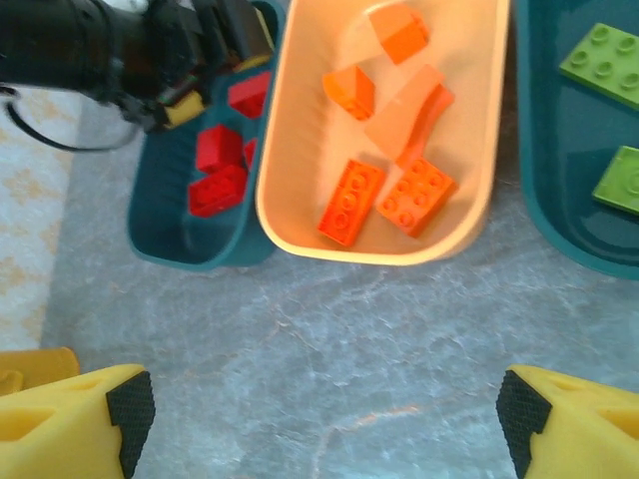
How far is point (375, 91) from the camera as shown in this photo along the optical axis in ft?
1.07

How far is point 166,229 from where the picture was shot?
15.82 inches

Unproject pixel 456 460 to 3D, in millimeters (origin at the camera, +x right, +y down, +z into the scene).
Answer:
(84, 142, 245)

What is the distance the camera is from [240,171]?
37.7 cm

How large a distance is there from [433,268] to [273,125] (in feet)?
0.52

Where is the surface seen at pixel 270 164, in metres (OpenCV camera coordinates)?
(-0.040, -0.054, 0.292)

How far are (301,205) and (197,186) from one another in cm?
13.5

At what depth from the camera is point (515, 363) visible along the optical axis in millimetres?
241

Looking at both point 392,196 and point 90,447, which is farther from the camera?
point 392,196

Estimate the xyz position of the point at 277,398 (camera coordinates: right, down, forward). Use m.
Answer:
(-0.039, 0.137, 0.327)

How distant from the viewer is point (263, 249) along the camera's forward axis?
1.078 feet

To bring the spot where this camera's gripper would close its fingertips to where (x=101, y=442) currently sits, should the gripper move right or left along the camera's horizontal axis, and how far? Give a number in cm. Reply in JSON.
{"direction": "left", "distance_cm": 4.3}

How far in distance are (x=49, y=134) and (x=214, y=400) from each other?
575mm

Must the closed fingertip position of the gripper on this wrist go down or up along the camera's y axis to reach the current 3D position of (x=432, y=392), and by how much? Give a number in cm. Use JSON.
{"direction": "down", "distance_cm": 7.0}

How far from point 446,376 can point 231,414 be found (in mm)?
200

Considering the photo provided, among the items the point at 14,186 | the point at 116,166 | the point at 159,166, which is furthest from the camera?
the point at 14,186

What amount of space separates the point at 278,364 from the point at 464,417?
155 millimetres

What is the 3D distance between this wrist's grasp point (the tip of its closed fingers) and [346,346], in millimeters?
214

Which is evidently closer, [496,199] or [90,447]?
[90,447]

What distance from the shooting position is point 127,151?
1.744 feet

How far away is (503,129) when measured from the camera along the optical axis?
10.52 inches

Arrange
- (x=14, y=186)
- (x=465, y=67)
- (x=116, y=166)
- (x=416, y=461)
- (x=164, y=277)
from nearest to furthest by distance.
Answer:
1. (x=416, y=461)
2. (x=465, y=67)
3. (x=164, y=277)
4. (x=116, y=166)
5. (x=14, y=186)

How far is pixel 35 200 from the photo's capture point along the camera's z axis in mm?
637

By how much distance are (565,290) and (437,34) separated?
0.697ft

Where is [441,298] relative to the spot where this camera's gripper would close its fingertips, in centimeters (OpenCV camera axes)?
(8.1, 0.8, 17.6)

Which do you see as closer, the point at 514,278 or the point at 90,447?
the point at 90,447

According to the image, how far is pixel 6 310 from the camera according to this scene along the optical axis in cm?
59.5
